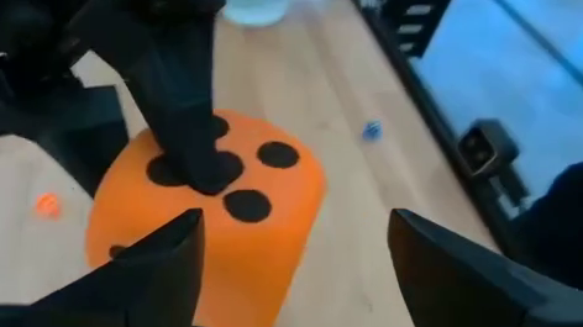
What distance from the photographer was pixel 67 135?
0.167m

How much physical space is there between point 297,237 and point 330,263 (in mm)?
224

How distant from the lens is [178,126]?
0.144 meters

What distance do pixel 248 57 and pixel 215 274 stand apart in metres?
0.414

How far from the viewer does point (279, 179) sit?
0.498 feet

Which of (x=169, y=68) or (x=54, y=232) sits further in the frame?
(x=54, y=232)

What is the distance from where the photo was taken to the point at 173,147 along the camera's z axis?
0.474ft

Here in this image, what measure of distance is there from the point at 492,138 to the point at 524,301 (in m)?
0.420

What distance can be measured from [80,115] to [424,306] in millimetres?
156

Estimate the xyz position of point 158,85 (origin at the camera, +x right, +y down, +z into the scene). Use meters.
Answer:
(-0.049, -0.028, 0.142)

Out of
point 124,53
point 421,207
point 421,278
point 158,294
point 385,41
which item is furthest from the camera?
point 385,41

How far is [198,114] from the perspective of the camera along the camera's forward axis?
14.8cm

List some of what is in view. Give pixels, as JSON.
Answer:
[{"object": "die", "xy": [209, 227]}]

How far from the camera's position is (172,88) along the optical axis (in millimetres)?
144

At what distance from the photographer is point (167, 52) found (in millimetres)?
144

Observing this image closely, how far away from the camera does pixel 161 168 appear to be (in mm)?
151

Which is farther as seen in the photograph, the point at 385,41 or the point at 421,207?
the point at 385,41

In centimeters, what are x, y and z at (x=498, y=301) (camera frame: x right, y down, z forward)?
(3.3, 2.2, 6.8)
